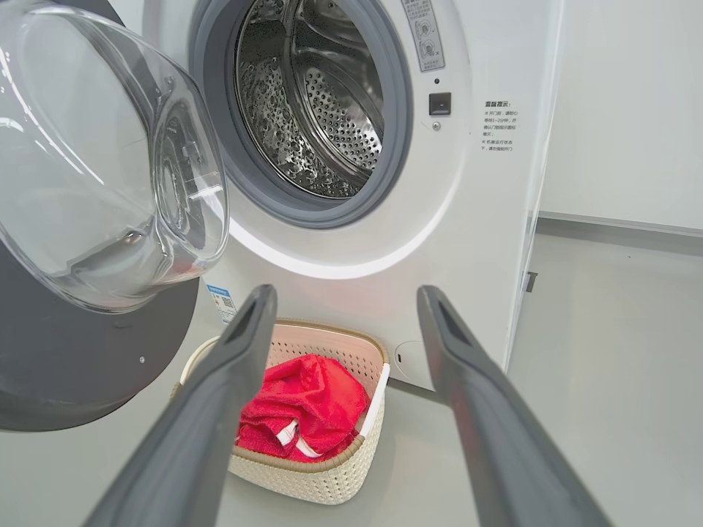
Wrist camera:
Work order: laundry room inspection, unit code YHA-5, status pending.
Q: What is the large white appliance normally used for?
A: Washing clothes
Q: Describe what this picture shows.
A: A gripper with two grey fingers faces a white front-loading washing machine with its door open, and a basket holding red cloth sits on the floor in front of it.
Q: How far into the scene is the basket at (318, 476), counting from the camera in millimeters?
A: The camera is 365 mm from the basket at (318, 476).
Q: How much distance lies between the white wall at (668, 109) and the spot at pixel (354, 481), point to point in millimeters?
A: Close to 828 mm.
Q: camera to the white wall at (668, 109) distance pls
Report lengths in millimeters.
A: Estimated at 667 mm.
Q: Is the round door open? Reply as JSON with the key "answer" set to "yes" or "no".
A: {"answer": "yes"}
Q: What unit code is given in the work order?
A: The unit code is YHA-5.
